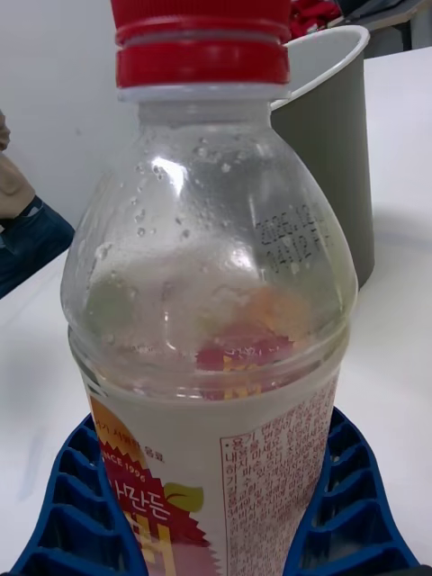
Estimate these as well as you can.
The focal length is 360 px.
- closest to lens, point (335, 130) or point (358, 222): Point (335, 130)
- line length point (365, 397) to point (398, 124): 52.6 cm
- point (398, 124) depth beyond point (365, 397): 30.7 cm
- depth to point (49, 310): 65.4 cm
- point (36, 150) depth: 106.1 cm
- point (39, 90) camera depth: 100.8 cm
